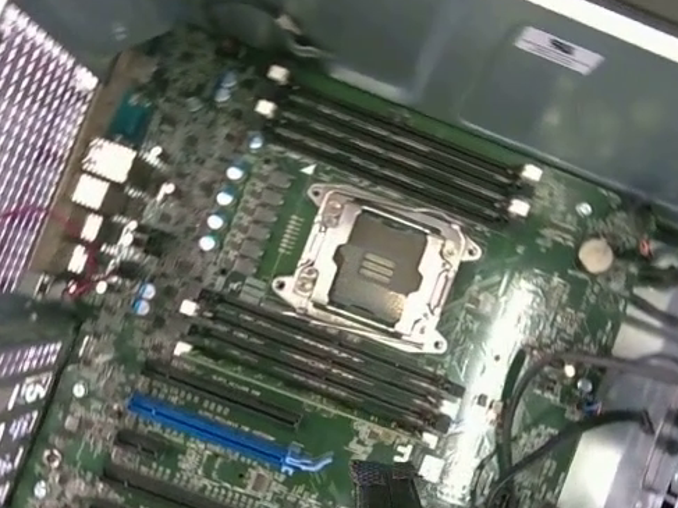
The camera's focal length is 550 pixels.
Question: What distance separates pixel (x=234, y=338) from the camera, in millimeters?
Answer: about 304 mm

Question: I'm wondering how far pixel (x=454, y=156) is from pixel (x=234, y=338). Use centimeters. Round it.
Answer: about 16 cm

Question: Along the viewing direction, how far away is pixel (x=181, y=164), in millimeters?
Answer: about 314 mm

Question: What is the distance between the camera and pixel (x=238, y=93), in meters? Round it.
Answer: about 0.32 m

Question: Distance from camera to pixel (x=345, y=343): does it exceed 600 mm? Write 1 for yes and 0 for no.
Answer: 0

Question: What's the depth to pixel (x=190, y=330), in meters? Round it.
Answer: about 0.29 m

